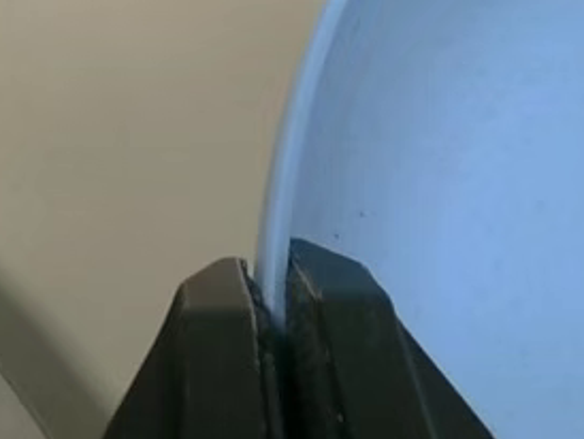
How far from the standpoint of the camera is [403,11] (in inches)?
5.00

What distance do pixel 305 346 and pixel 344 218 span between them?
4.3cm

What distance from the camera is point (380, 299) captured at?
80mm

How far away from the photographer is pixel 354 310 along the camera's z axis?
0.078 meters

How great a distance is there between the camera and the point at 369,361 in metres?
0.072

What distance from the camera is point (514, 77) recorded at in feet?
0.475

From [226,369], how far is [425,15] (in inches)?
3.10

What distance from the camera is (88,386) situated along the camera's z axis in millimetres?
228

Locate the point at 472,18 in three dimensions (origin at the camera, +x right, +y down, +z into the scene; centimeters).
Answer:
(2.8, -3.2, 13.8)

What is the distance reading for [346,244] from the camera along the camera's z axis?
0.117 m

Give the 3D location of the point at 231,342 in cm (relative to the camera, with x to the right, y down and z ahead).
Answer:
(-0.5, 1.1, 7.3)

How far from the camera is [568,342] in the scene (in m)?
0.139

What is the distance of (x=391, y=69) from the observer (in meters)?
0.127

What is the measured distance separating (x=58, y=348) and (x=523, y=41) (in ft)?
0.498

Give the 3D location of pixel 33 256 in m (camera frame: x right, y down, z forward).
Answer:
(-0.081, 0.012, 0.254)
